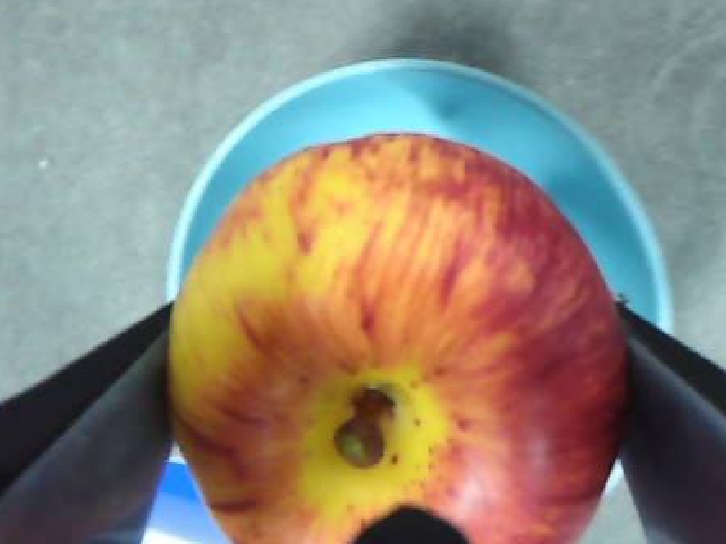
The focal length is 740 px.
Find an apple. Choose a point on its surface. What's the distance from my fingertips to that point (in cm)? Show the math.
Where the fingertips would meet: at (399, 316), depth ≈ 13.4 cm
Apple: at (395, 336), depth ≈ 9.0 cm
Ahead = object depth − fingertip depth = 9.0 − 13.4 = -4.4 cm
Right of the fingertips ≈ 0.0 cm
Down from the fingertips ≈ -0.6 cm
Total distance = √(ahead² + right² + down²) = √((-4.4)² + 0.0² + (-0.6)²) = 4.4 cm
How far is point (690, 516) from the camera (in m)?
0.098
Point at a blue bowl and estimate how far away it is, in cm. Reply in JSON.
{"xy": [381, 95], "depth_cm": 18.9}
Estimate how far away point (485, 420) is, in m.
0.091
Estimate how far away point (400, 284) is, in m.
0.090
